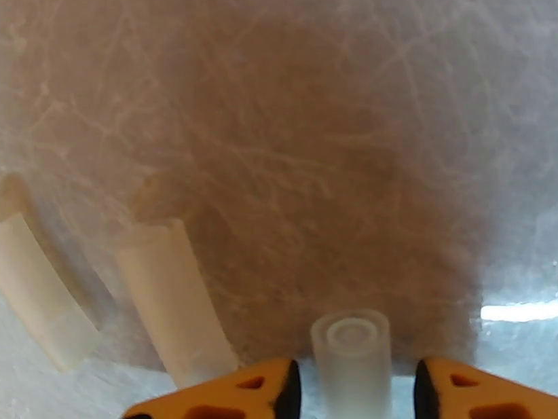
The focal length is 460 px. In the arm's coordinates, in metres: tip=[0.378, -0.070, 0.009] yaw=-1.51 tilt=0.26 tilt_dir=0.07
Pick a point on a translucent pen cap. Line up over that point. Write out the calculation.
Translucent pen cap: at (350, 381)
Going straight down, the gripper lands at: (321, 353)
Offset right in the image: about 0.005 m
Offset up in the image: about -0.001 m
Image right, in the arm's axes = (cos(yaw), sin(yaw)) = (cos(-1.51), sin(-1.51)) = (0.061, -0.998)
Image up, in the arm's axes = (-sin(yaw), cos(yaw)) = (0.998, 0.061)
Move = offset right * image right + offset up * image up = 0.005 * (0.061, -0.998) + (-0.001) * (0.998, 0.061) = (-0.001, -0.005) m
Goal = tip + move = (0.378, -0.070) + (-0.001, -0.005) = (0.377, -0.075) m
Length of the move = sqrt((-0.001)^2 + (-0.005)^2) = 0.005 m
Lined up before the move (within 0.02 m)? 0.005 < 0.02, so yes
